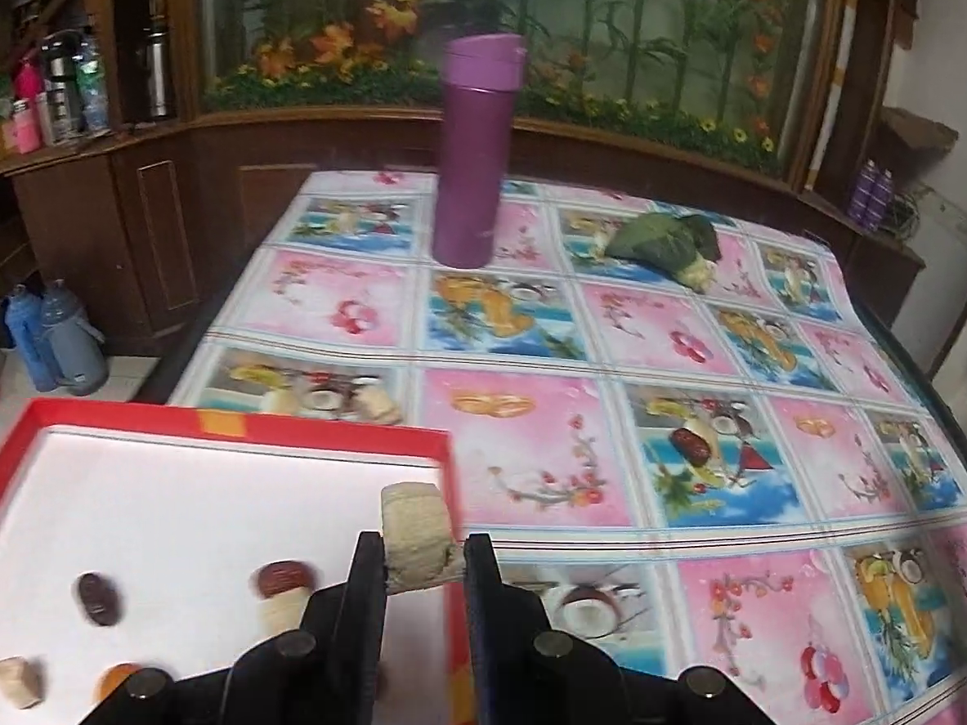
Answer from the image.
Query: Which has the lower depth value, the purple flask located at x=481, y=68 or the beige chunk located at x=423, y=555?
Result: the beige chunk
